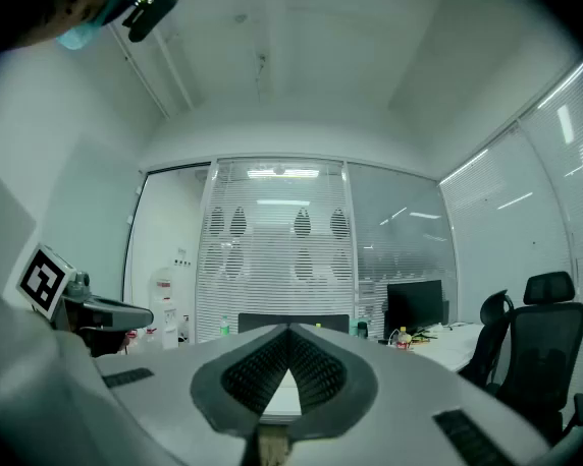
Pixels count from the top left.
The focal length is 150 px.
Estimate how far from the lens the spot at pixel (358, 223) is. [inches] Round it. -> about 48 in
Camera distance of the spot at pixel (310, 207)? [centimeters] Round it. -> about 128 cm
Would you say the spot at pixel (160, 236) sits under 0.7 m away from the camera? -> no
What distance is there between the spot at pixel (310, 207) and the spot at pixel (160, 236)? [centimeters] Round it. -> about 151 cm
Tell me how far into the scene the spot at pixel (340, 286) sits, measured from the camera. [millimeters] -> about 1087 mm
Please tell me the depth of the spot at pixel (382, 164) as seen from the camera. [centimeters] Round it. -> about 139 cm
